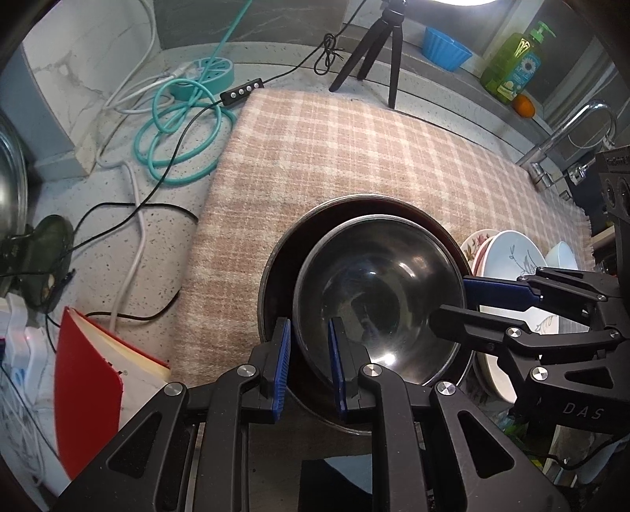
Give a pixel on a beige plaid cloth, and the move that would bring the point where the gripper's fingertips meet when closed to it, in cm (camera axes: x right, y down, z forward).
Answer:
(335, 158), offset (2.6, -14.4, 10.9)

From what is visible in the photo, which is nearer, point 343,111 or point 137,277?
point 137,277

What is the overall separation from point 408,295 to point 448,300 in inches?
1.14

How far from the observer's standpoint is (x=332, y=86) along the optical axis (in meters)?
0.326

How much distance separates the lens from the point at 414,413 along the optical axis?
0.210 ft

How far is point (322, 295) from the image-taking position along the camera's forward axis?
0.460 ft

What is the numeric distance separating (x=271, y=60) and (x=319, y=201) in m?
0.355

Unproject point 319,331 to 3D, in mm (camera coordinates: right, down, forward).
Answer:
(5, 40, 135)

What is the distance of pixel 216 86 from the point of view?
0.284m

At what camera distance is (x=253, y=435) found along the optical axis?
15.1 cm

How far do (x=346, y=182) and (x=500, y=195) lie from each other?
268 mm

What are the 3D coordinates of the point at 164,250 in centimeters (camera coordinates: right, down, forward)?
(-14.6, -1.1, 21.1)

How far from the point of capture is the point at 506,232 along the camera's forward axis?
187 mm

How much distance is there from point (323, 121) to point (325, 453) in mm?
345

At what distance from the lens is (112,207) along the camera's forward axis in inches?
8.38

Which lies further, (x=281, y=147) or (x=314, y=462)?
(x=281, y=147)

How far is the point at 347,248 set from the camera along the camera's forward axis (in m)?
0.141

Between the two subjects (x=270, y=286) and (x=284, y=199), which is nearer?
(x=270, y=286)
